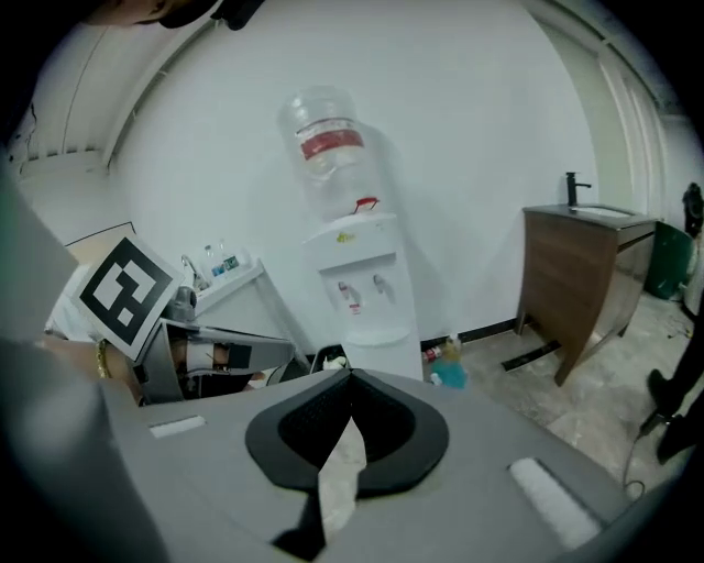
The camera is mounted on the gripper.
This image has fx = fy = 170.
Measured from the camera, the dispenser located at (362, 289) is 52.9 centimetres away.
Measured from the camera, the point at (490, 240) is 61.5 centimetres away.
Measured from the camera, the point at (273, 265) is 80.0 centimetres away.
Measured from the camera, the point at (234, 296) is 67.6 centimetres away.
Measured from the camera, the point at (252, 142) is 54.7 centimetres away.
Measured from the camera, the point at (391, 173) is 57.1 centimetres away.
